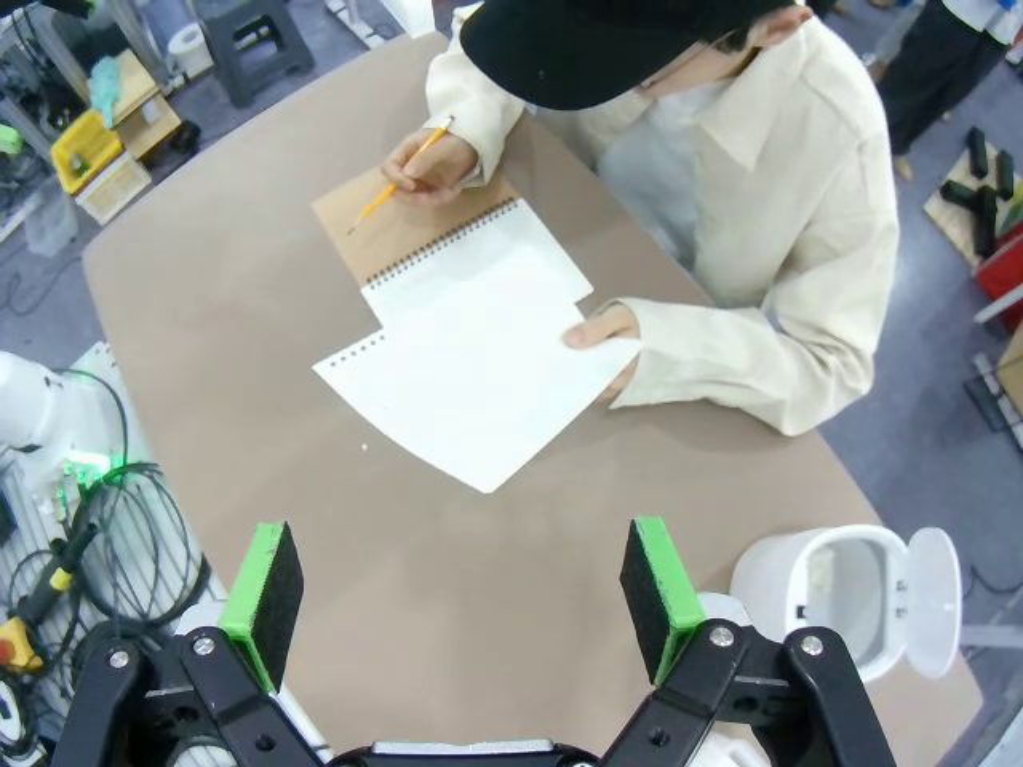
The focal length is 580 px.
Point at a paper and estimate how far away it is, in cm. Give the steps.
Position in the image: (473, 382)
Edge pixels: (395, 442), (559, 278)
Size in pixels = √((559 - 395)² + (442 - 278)²) = 232 px
Physical size ≈ 24.0 cm
Distance = focal length × physical size / size in pixels = 580 × 24.0 / 232 = 60.0 cm
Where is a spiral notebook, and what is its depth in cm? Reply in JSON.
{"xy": [406, 254], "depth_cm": 61.1}
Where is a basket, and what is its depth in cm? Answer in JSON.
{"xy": [119, 184], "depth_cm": 153.9}
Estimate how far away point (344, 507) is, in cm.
54.3
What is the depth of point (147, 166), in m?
1.658
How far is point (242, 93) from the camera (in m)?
1.683
